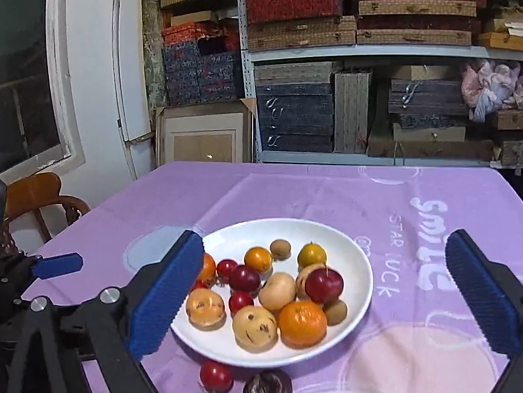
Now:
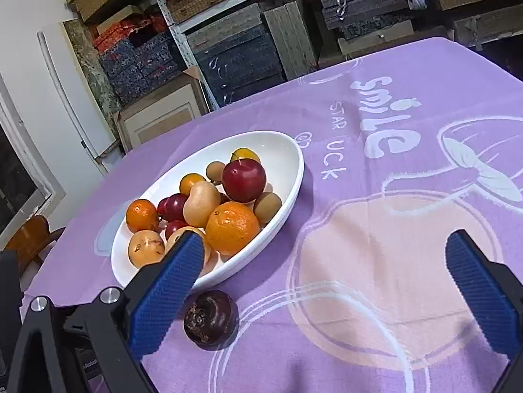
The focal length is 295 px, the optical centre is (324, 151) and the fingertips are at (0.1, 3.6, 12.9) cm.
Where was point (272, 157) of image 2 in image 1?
[340, 262]
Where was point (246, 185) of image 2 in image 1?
[328, 294]
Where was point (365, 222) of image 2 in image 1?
[409, 344]
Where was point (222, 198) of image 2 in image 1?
[297, 291]
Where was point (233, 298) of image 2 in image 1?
[291, 377]
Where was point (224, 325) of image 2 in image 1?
out of view
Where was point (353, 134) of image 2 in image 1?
[409, 258]
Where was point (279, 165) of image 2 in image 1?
[345, 270]
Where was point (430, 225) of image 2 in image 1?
[457, 359]
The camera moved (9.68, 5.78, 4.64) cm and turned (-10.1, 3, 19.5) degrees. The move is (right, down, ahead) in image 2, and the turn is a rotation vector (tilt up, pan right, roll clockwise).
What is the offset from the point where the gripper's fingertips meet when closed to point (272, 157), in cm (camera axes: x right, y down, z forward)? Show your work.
Same point in image 1: (340, 262)
Lens distortion: small
Corrected for the turn = (340, 262) rotated by (10.1, -3, -19.5) degrees = (350, 198)
Shift in x = 350 − 272 = 78 px
Pixels from centre = 350 − 324 = 26 px
Depth = (focal length × move right − pixels from centre × move ahead) / shift = (295 × 9.68 − 26 × 4.64) / 78 = (2855.6 − 120.64) / 78 = 2734.96 / 78 = 35.1 cm
Right of the camera = (x − centre x) × depth / focal length = (272 − 324) × 35.1 / 295 = -6.2 cm
Down from the camera = (y − centre y) × depth / focal length = (157 − 151) × 35.1 / 295 = 0.7 cm
Offset = (right, down, depth) − fingertips = (-6.2, 0.7, 35.1) − (0.1, 3.6, 12.9) = (-6.3, -2.9, 22.2) cm
Between the fingers? no
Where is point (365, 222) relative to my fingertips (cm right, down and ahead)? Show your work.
Same point in image 1: (409, 344)
Lens distortion: too large to triangulate
Estimated depth ≈ 24.1 cm
Right of the camera ≈ 3.5 cm
Down from the camera ≈ 6.0 cm
Offset = (right, down, depth) − fingertips = (3.5, 6.0, 24.1) − (0.1, 3.6, 12.9) = (3.4, 2.4, 11.2) cm
Between the fingers? no
